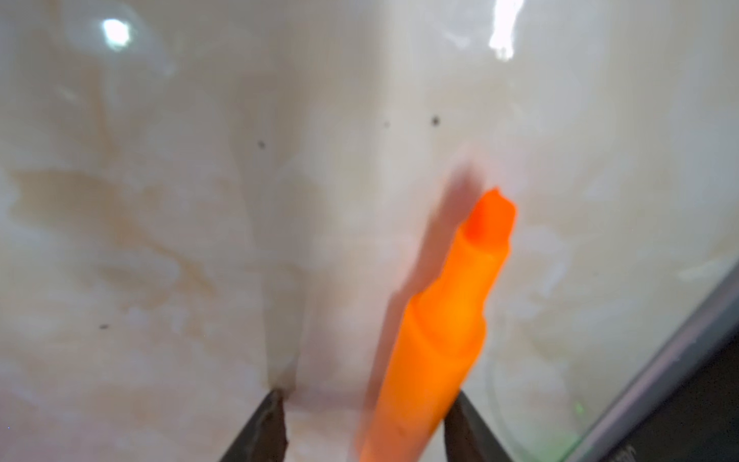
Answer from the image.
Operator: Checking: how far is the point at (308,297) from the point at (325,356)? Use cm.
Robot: 2.0
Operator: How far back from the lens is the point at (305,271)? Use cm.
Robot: 6.2
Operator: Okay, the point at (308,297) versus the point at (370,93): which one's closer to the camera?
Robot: point at (370,93)
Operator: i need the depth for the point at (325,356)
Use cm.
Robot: 7.9
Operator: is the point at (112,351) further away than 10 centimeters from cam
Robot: No
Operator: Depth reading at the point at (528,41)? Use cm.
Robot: 4.1
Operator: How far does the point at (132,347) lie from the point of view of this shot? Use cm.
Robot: 7.5
